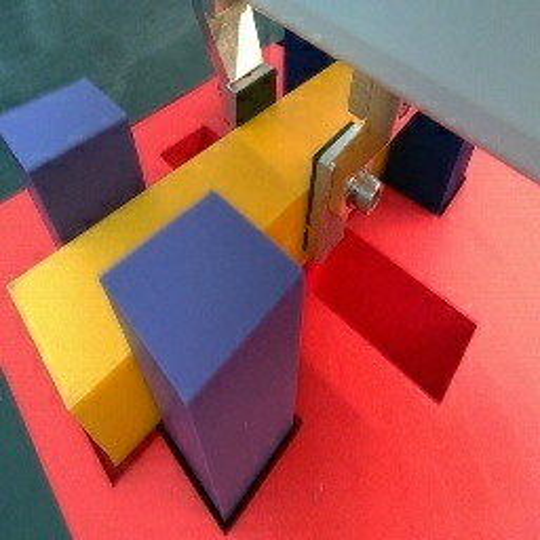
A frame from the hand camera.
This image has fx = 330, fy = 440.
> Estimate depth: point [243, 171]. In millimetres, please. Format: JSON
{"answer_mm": 117}
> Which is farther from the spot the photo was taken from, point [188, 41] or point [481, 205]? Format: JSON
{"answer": "point [188, 41]"}
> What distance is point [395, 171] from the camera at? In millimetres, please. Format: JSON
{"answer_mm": 163}
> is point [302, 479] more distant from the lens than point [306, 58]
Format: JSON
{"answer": false}
